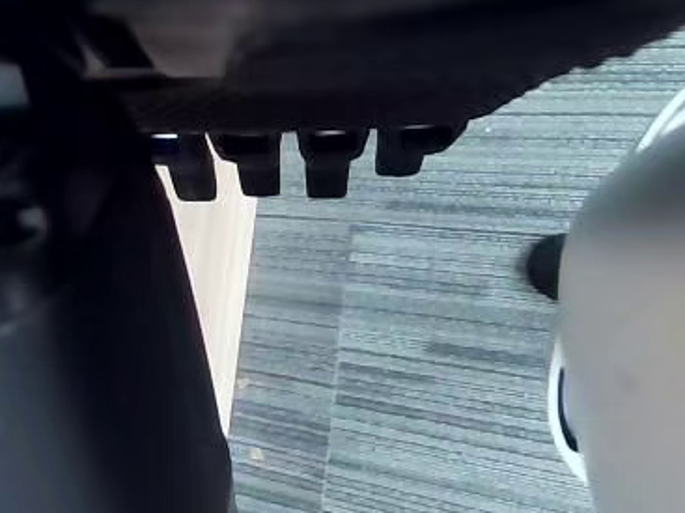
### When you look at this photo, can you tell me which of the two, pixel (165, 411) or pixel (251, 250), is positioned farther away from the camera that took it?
pixel (251, 250)

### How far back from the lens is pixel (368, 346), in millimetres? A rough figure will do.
approx. 606 millimeters

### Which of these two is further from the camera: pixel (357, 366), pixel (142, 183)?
pixel (357, 366)

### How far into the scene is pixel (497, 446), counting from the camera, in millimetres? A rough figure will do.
approx. 577 millimeters

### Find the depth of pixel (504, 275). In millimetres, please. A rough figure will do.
approx. 583 millimeters

